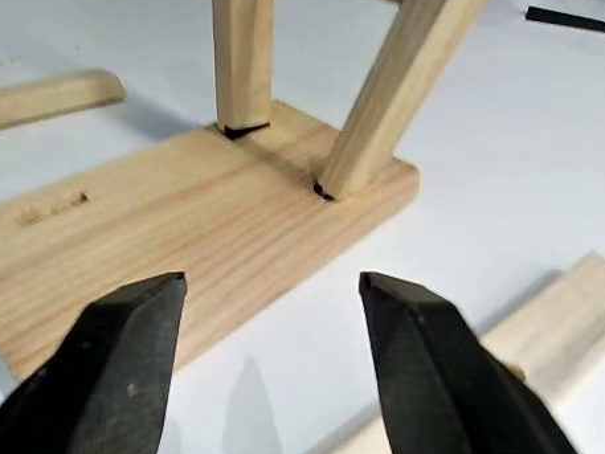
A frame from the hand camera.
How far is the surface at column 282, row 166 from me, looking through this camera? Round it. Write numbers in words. twenty-five centimetres
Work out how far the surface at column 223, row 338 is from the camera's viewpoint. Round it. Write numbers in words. eighteen centimetres
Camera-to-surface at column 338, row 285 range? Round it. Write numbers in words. twenty-one centimetres
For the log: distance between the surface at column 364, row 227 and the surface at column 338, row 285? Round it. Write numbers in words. four centimetres
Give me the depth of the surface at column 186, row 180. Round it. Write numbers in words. twenty-four centimetres
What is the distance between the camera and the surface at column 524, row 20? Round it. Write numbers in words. fifty-nine centimetres
